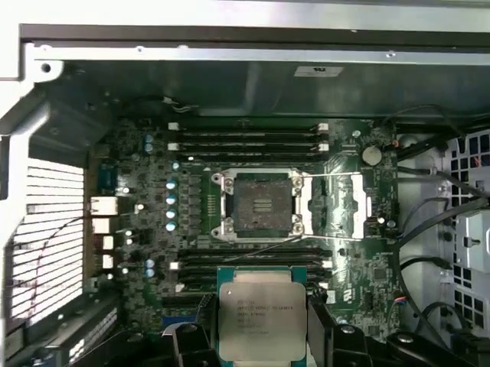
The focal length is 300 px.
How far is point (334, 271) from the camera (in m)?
0.31
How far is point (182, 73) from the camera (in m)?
0.21
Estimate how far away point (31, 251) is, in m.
0.19
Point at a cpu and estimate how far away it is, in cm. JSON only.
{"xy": [262, 319], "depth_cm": 14.8}
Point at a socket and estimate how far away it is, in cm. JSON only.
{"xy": [259, 203], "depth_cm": 30.9}
